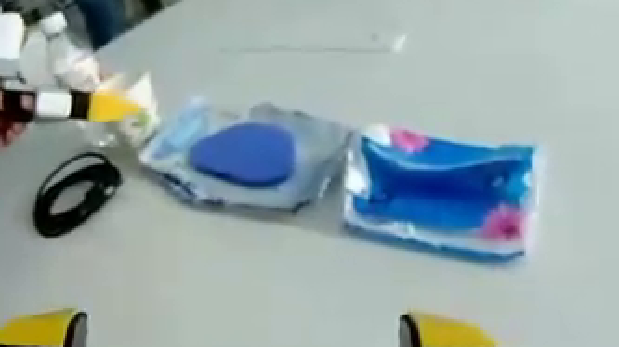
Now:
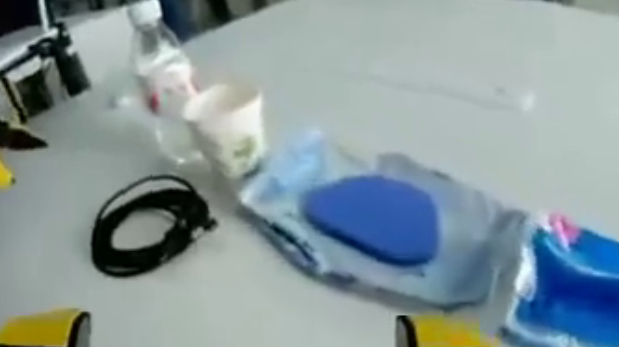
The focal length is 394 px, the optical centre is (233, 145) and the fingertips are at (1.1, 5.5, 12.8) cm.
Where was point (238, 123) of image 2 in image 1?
[131, 101]
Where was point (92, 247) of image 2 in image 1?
[34, 217]
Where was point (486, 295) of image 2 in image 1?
[317, 194]
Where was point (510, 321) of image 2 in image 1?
[348, 216]
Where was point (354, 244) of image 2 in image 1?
[225, 176]
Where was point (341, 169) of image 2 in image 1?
[219, 124]
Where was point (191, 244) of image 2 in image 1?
[106, 200]
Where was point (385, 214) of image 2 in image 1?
[251, 151]
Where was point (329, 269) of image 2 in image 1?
[205, 198]
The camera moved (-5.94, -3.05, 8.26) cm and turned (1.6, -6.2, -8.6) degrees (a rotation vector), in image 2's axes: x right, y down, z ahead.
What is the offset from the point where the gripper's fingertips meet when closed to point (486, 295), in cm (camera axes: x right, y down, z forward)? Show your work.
Match in image 1: (317, 194)
Lens distortion: too large to triangulate
Depth by eye ≈ 17.4 cm
Right of the camera ≈ 14.0 cm
Down from the camera ≈ 8.4 cm
Offset = (right, down, depth) − fingertips = (14.0, 8.4, 17.4) − (1.1, 5.5, 12.8) = (12.9, 2.9, 4.6) cm
Between the fingers? no
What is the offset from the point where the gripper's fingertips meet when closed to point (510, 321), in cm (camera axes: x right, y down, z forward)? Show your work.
Match in image 1: (348, 216)
Lens distortion: too large to triangulate
Depth by eye ≈ 16.6 cm
Right of the camera ≈ 15.7 cm
Down from the camera ≈ 10.1 cm
Offset = (right, down, depth) − fingertips = (15.7, 10.1, 16.6) − (1.1, 5.5, 12.8) = (14.6, 4.6, 3.8) cm
Between the fingers? no
